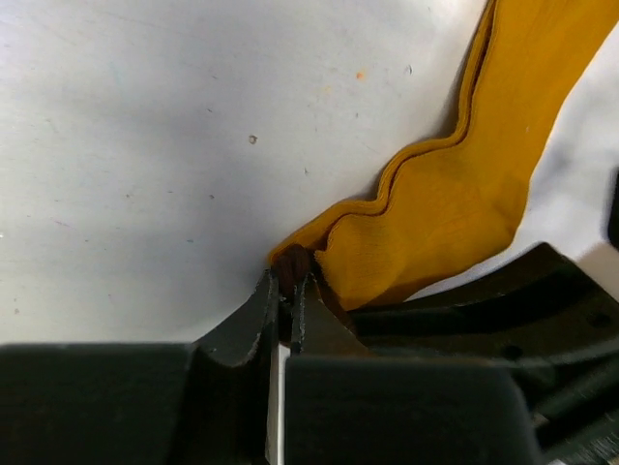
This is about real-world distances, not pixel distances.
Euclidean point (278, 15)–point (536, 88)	5.2 in
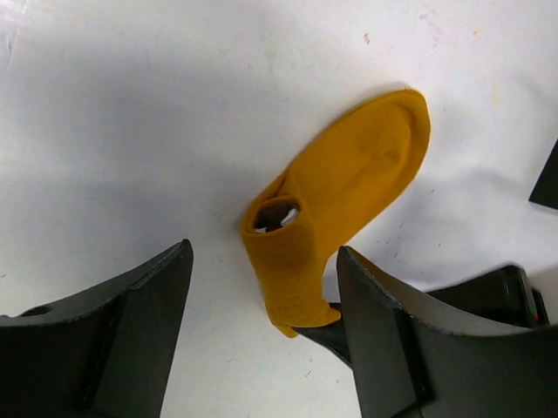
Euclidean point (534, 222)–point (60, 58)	20.5 in
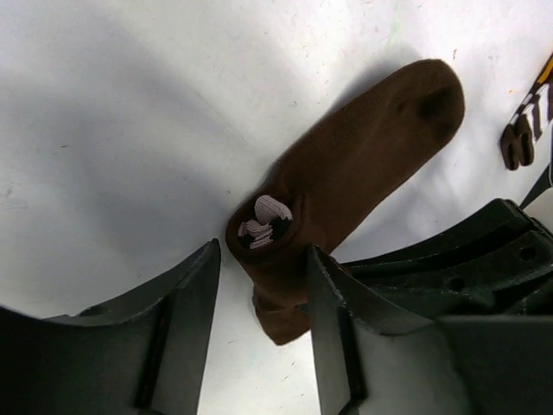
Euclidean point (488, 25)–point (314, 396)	12.7 in
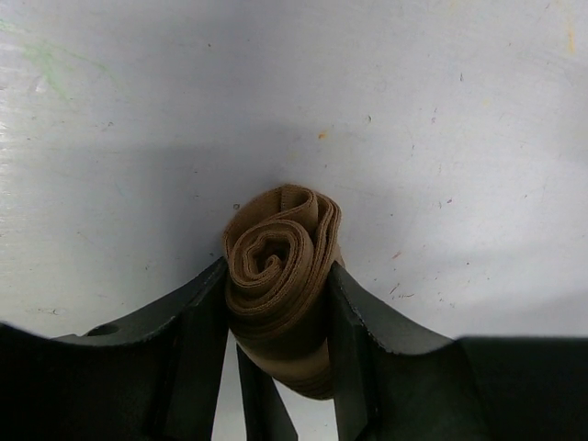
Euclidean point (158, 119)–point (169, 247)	1.9 in
